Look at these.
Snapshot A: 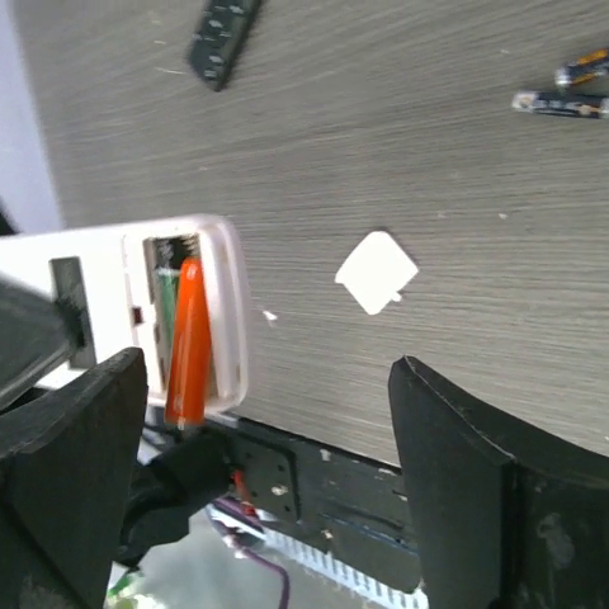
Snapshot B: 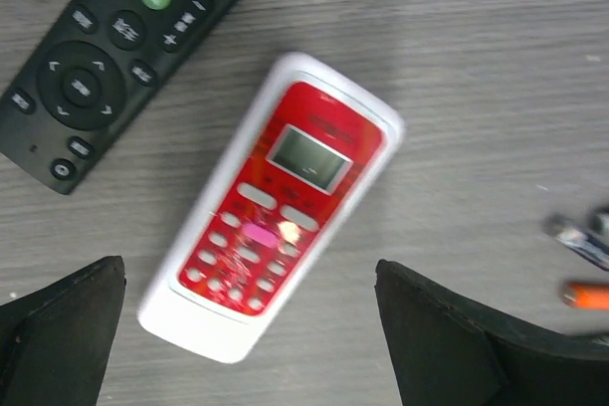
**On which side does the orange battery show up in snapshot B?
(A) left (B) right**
(B)

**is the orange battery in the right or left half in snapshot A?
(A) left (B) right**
(A)

